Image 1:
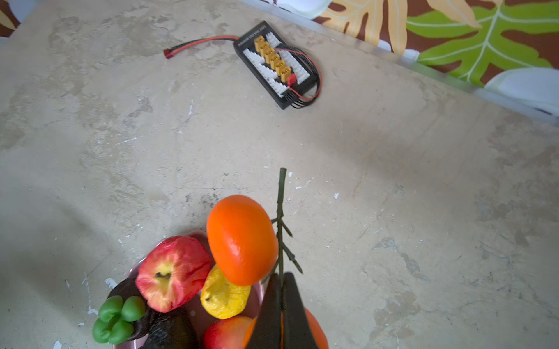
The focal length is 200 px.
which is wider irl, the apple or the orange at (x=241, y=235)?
apple

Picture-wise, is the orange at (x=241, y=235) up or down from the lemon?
up

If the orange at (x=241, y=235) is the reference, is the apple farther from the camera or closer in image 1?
farther

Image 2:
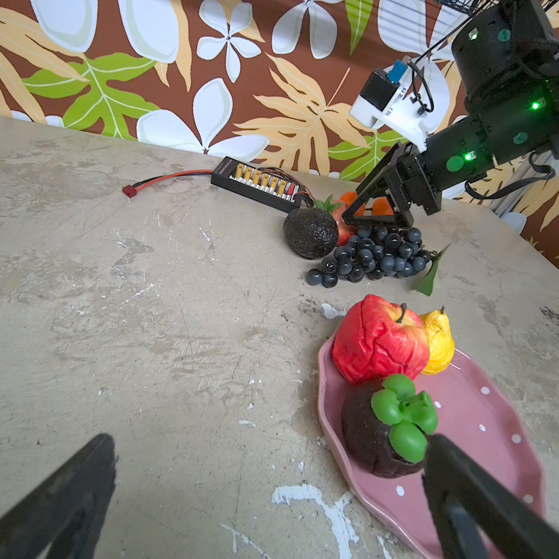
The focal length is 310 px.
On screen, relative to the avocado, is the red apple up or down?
down

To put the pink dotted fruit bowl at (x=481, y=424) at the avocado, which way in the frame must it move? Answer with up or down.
up

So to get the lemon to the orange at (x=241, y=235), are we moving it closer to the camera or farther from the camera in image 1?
closer

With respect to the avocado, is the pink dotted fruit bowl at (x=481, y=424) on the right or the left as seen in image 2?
right

